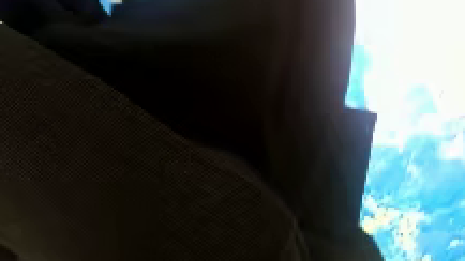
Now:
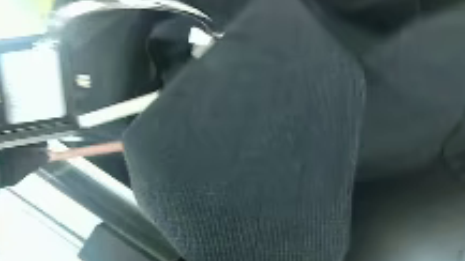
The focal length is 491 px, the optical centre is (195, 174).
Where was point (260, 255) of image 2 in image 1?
moved
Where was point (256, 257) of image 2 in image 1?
moved
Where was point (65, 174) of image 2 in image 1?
out of view
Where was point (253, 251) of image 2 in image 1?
moved
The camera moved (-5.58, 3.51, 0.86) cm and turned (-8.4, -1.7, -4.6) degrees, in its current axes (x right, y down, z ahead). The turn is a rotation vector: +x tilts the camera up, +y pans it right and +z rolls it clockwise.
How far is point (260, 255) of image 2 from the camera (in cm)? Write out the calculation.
In image 1: it moved, so can't triangulate
Depth ≈ 11.7 cm
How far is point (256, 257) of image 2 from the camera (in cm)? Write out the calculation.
In image 1: it moved, so can't triangulate
Depth ≈ 11.7 cm
